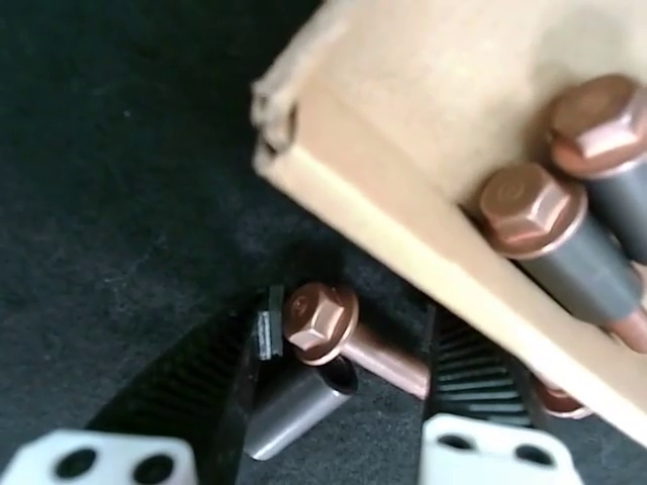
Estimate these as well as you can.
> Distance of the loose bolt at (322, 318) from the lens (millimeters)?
117 millimetres
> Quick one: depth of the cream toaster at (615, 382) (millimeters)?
This photo doesn't show any cream toaster.
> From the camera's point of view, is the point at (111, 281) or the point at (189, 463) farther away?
the point at (111, 281)
